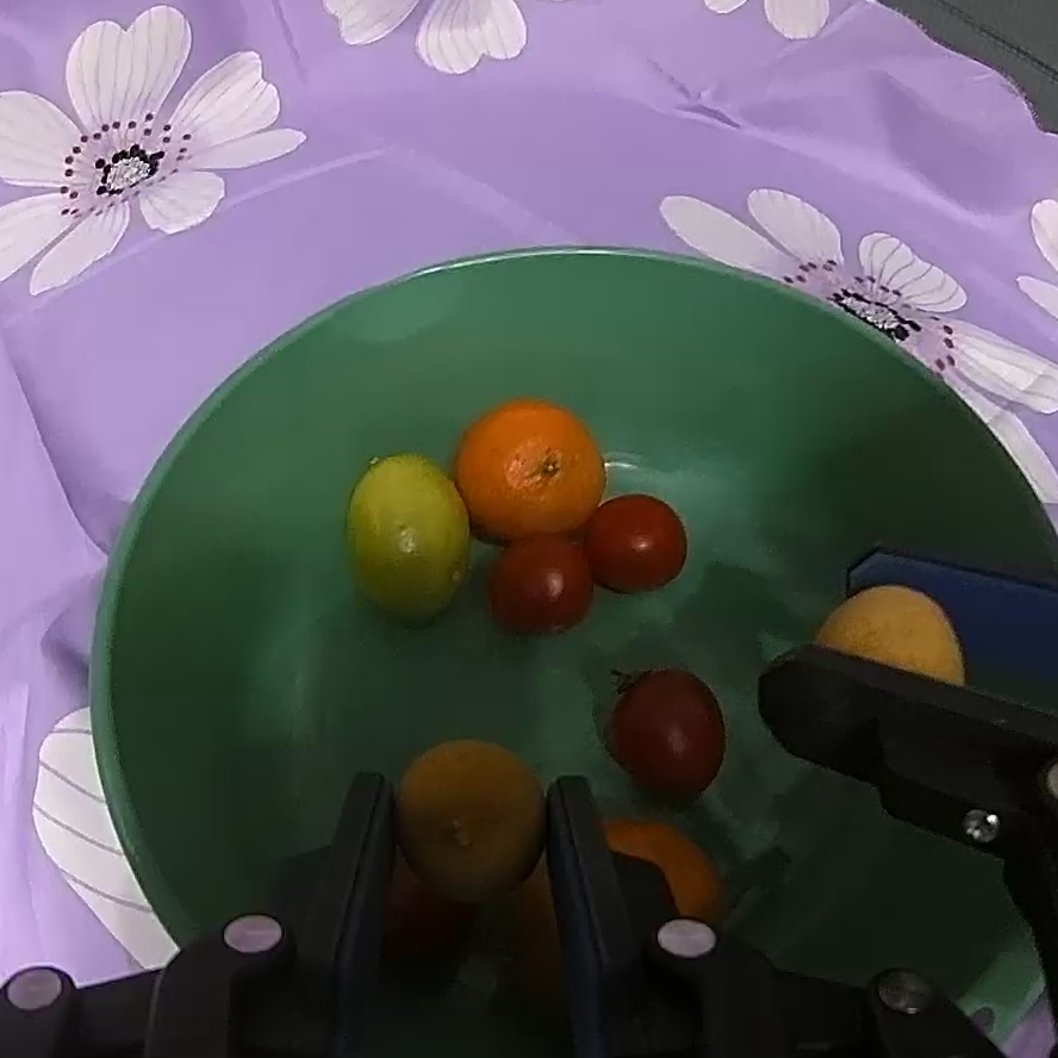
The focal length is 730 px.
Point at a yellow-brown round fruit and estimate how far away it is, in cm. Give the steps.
Pixel: (466, 795)
Opposite edges: (471, 740), (471, 903)
Apparent size = 903 - 740 = 163 px
Actual size ≈ 2.7 cm
Depth = focal length * actual size / apparent size = 730 * 2.7 / 163 = 12.1 cm
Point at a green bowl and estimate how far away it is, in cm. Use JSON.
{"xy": [248, 682], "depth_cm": 17.6}
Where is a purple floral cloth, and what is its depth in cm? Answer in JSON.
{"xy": [209, 139], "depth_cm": 40.8}
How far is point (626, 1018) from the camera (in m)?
0.07
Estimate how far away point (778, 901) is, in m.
0.16
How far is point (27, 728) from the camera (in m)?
0.17
